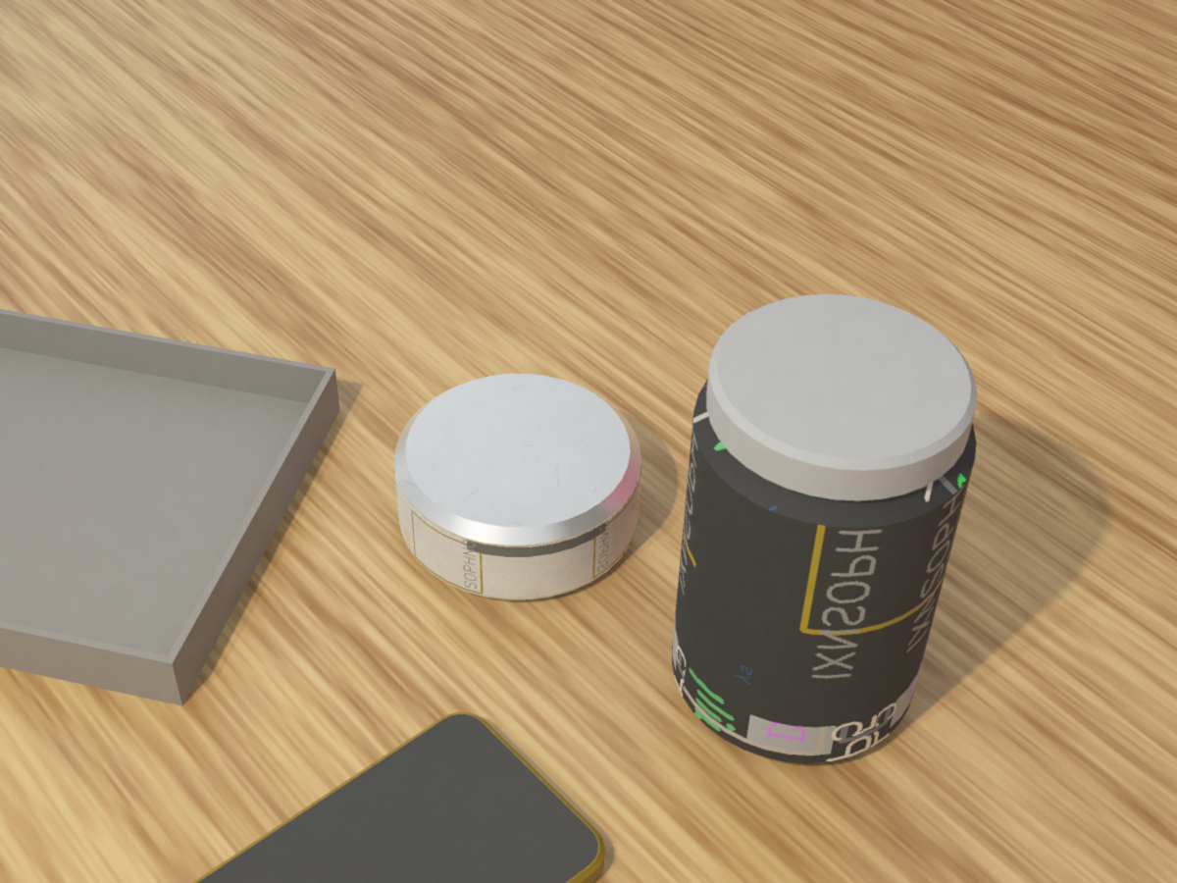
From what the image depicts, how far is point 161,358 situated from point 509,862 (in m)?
0.258

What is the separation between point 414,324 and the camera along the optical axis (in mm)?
648

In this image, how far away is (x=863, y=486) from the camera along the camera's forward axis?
0.411m

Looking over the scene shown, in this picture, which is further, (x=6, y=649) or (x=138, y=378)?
(x=138, y=378)

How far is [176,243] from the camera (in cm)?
68.5

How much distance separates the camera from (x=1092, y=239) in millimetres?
702

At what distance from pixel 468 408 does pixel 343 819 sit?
6.16 inches

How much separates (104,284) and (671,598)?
0.938 feet

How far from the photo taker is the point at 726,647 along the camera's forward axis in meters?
0.467

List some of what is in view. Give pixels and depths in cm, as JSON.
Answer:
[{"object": "can", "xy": [518, 486], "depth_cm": 53.2}]

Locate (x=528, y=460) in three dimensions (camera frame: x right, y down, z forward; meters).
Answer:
(-0.021, 0.007, 0.541)

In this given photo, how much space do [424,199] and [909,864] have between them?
0.377 meters

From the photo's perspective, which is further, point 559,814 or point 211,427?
point 211,427

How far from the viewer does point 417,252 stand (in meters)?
0.684

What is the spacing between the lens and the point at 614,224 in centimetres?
70.3

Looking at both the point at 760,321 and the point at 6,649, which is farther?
the point at 6,649

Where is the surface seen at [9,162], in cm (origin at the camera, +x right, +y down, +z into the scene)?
(-26.5, -12.8, 72.7)

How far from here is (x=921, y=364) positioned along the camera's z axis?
43.5 centimetres
